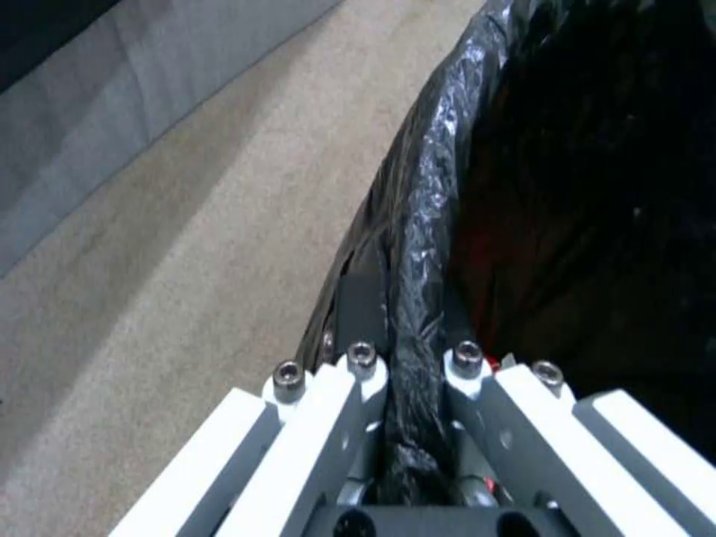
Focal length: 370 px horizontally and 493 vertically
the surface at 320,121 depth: 57.8 centimeters
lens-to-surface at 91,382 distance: 38.5 centimeters
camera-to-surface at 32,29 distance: 29.7 centimeters
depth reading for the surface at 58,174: 42.1 centimeters
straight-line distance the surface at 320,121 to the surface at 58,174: 34.3 centimeters
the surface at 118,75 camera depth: 42.7 centimeters
